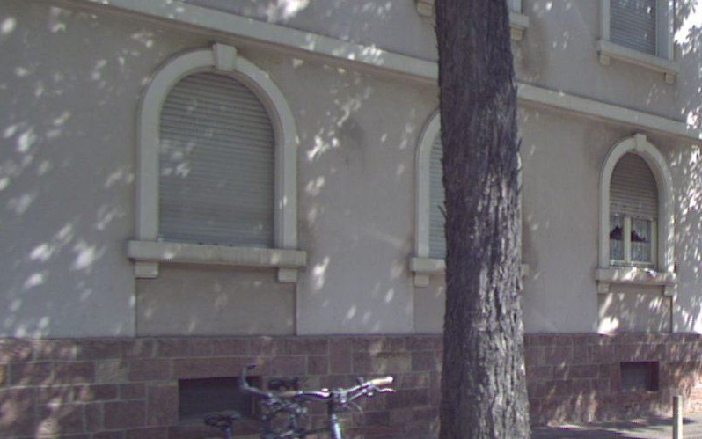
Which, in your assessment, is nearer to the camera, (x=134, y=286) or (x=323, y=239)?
(x=134, y=286)

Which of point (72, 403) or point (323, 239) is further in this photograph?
point (323, 239)

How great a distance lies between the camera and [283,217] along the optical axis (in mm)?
9080

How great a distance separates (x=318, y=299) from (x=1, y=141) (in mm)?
3165

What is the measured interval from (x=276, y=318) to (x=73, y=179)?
87.9 inches

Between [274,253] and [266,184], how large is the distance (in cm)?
71

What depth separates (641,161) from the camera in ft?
39.8

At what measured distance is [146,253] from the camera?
8306 millimetres

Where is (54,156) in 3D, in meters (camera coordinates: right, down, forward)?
(-2.46, -0.49, 8.05)

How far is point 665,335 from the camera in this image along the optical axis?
1190cm

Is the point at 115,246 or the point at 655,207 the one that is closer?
the point at 115,246

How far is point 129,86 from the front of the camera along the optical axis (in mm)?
8446

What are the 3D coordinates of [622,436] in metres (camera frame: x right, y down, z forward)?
(3.07, 2.36, 9.42)

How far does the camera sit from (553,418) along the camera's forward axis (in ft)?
35.0

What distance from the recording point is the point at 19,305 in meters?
7.83

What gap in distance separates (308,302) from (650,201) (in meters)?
5.72

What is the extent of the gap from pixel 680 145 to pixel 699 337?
108 inches

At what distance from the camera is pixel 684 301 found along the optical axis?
1222cm

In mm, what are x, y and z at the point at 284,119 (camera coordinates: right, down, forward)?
(-627, -963, 9208)

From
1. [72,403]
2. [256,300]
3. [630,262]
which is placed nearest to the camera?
[72,403]

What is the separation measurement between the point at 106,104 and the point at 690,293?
8376 millimetres

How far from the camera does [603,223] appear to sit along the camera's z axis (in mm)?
11411

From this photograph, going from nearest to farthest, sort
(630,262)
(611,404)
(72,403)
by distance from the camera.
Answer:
(72,403) < (611,404) < (630,262)
